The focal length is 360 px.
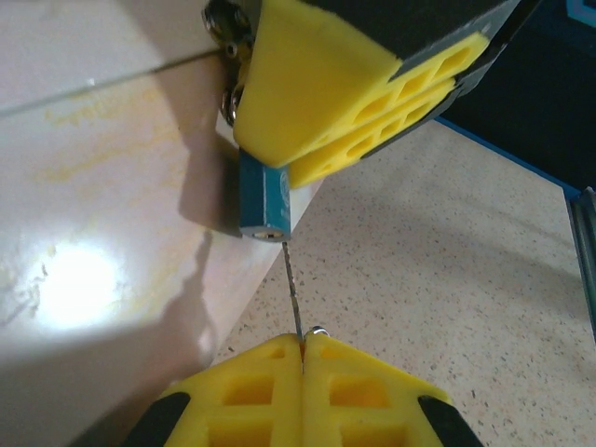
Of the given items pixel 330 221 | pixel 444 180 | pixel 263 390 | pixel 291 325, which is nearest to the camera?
pixel 263 390

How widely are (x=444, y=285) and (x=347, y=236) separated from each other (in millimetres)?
90

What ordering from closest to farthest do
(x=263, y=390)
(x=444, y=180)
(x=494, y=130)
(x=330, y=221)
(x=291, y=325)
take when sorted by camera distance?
(x=263, y=390) < (x=291, y=325) < (x=330, y=221) < (x=444, y=180) < (x=494, y=130)

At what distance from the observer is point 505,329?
285 millimetres

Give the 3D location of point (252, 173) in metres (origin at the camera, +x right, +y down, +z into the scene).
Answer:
(-0.012, -0.013, 0.096)

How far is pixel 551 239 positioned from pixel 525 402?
26.0 cm

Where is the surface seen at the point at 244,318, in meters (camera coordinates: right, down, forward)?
(-0.032, 0.058, 0.219)

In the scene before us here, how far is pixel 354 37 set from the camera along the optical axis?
77mm

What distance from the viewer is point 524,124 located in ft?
2.024

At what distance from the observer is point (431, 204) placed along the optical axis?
39.7 cm

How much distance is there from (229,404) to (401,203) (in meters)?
0.336

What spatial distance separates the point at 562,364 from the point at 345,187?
230 millimetres

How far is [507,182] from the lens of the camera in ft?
1.690

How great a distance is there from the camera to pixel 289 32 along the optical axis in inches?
3.16

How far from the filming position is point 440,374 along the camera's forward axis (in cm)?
23.3

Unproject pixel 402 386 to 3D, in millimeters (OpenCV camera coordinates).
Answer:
(19, 30, 66)

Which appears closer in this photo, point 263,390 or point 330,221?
point 263,390

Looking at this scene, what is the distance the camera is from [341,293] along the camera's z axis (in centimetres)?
25.9

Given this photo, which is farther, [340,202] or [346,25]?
[340,202]

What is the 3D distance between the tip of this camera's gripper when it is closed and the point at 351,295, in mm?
172

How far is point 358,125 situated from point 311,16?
2.6cm

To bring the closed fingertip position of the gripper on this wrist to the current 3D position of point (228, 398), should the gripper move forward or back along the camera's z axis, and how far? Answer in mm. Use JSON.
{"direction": "back", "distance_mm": 23}

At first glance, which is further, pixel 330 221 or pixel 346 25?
pixel 330 221

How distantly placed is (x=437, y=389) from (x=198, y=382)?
4.4cm

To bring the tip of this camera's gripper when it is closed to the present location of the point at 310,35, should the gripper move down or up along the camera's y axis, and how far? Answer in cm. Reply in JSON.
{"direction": "up", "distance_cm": 7.5}

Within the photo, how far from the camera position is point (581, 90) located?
55.9cm

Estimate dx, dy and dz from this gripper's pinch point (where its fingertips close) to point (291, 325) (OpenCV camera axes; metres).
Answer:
(-0.005, 0.029, 0.133)
